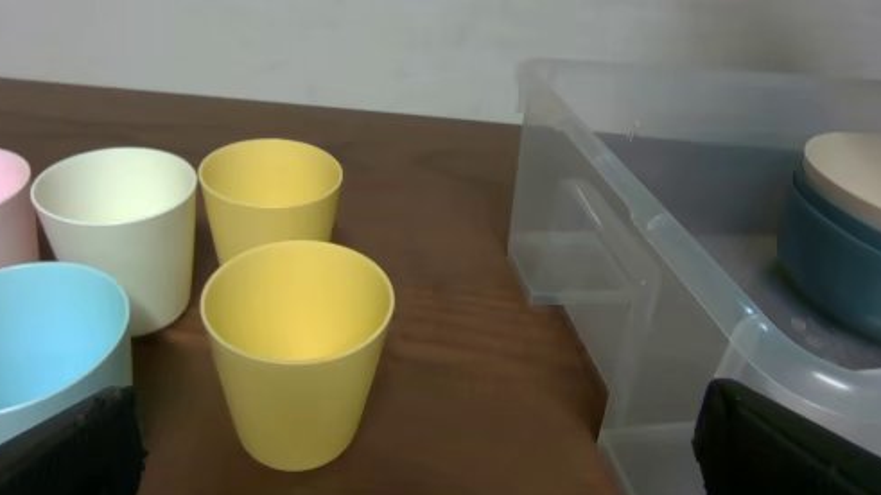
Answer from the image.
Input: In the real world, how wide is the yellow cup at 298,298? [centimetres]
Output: The yellow cup at 298,298: about 6.8 centimetres.
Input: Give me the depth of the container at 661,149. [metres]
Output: That's 0.408 metres.
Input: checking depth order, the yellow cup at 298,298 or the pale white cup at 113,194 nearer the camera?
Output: The yellow cup is closest.
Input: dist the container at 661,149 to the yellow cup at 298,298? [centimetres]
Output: It's about 27.9 centimetres.
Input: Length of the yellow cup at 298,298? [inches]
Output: Maybe 3.9 inches.
